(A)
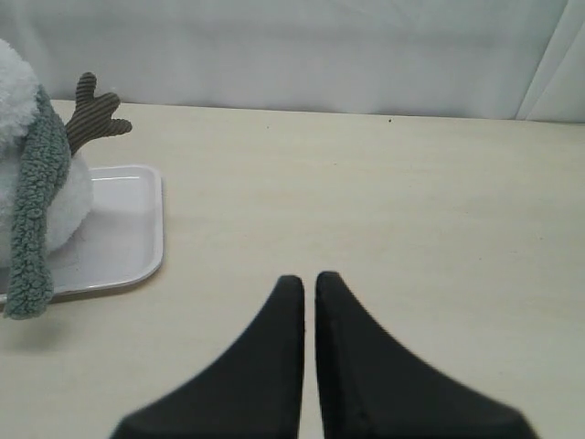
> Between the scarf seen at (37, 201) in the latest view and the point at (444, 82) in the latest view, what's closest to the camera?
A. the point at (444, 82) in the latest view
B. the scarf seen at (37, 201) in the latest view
B. the scarf seen at (37, 201) in the latest view
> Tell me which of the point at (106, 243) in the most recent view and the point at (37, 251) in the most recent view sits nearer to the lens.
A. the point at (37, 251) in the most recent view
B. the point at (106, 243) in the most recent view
A. the point at (37, 251) in the most recent view
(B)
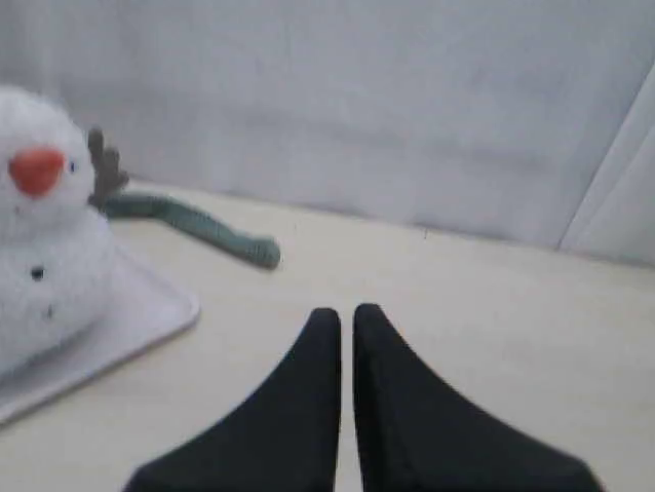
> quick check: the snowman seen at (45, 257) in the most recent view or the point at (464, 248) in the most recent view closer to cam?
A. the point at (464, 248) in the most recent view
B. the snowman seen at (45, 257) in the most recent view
B. the snowman seen at (45, 257) in the most recent view
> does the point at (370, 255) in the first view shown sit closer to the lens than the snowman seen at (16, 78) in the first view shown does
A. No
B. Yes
A. No
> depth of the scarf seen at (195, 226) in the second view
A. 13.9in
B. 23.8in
B. 23.8in
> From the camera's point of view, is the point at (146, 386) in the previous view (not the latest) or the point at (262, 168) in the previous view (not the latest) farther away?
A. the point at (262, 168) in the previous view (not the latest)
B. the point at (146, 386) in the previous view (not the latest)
A. the point at (262, 168) in the previous view (not the latest)
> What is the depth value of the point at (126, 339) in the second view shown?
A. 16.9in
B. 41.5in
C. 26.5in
A. 16.9in
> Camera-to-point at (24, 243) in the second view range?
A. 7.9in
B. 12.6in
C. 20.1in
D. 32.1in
B. 12.6in
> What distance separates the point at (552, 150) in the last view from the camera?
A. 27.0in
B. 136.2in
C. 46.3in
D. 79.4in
A. 27.0in
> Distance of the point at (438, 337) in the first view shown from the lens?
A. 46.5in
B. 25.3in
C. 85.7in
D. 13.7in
D. 13.7in
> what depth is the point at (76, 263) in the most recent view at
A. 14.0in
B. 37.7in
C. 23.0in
A. 14.0in
